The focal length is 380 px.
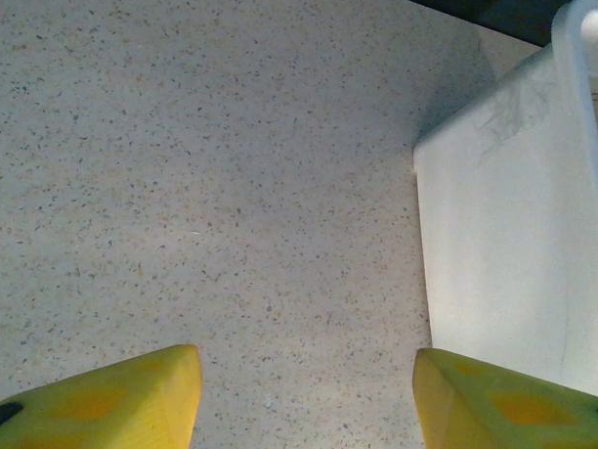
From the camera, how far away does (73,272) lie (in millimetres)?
260

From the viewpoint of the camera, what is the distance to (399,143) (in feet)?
1.292

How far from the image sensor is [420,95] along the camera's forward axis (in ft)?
1.373

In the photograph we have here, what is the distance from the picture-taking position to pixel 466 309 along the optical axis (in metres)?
0.313

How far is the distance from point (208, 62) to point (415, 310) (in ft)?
0.969

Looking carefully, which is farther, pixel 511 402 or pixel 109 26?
pixel 109 26

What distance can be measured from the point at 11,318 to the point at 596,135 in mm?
381

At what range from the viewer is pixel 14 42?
0.896 ft

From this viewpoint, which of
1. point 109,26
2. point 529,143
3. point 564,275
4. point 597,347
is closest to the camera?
point 597,347

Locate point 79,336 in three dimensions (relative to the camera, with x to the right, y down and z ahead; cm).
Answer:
(-14.8, 7.5, 25.4)

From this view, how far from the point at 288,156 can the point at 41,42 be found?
0.671 feet

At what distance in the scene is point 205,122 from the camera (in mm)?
317

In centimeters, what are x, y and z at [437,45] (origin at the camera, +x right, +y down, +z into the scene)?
(16.2, -21.0, 44.4)

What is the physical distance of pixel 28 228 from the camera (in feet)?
0.836

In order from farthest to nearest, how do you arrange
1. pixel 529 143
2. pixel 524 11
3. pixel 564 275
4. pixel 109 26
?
pixel 524 11 > pixel 109 26 > pixel 529 143 > pixel 564 275

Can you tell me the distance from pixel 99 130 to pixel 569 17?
1.070 feet

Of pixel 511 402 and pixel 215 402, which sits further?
pixel 215 402

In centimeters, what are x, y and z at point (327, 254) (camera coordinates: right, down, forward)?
(2.6, 2.7, 33.7)

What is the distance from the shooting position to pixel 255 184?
0.324 metres

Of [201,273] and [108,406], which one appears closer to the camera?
[108,406]

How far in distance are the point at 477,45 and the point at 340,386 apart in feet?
1.427

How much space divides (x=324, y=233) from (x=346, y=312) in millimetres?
72

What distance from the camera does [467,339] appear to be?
31.0 cm
